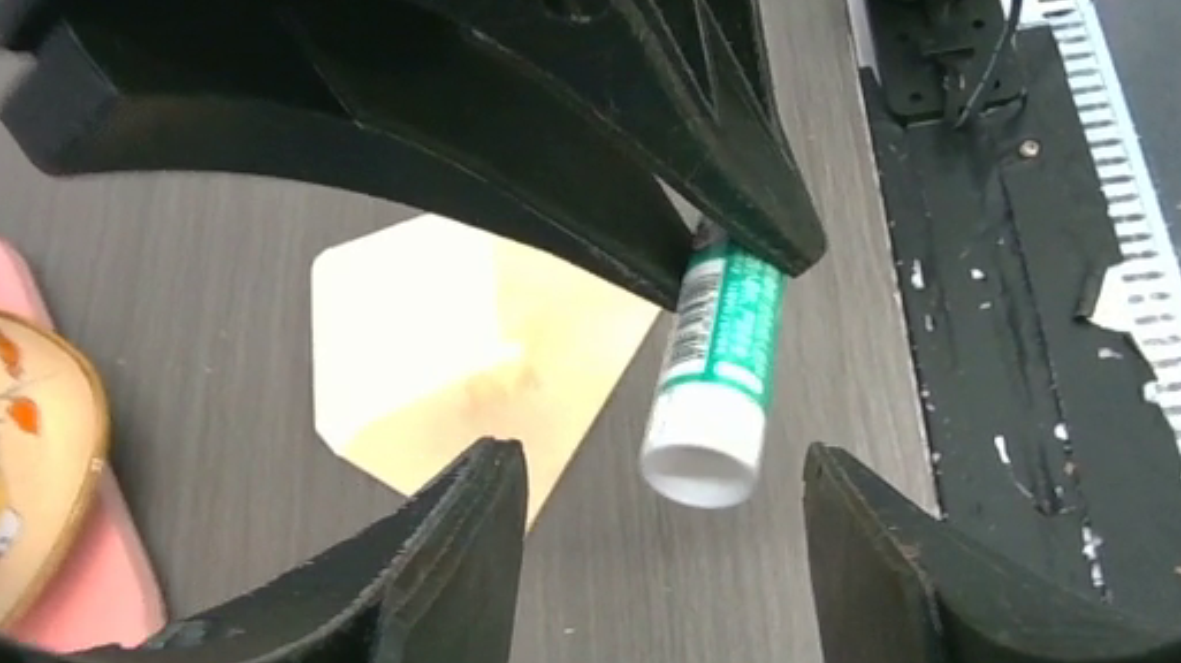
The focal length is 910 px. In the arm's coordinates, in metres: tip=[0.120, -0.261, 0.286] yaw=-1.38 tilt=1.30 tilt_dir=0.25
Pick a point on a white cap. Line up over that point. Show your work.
White cap: pixel (705, 433)
Where the gripper would land: (663, 463)
Error right in the picture ≈ 0.007 m
Error up in the picture ≈ 0.002 m
Picture right, in the arm's axes = (cos(yaw), sin(yaw)) = (cos(-1.38), sin(-1.38)) = (0.190, -0.982)
Picture up, in the arm's axes = (-sin(yaw), cos(yaw)) = (0.982, 0.190)
Move = error right · picture right + error up · picture up = 0.007 · (0.190, -0.982) + 0.002 · (0.982, 0.190) = (0.003, -0.006) m
Goal = tip + move = (0.120, -0.261) + (0.003, -0.006) = (0.123, -0.267) m
Length of the move = √(0.003² + (-0.006)²) = 0.007 m
Lined up before the move (within 0.02 m)? 0.007 < 0.02, so yes
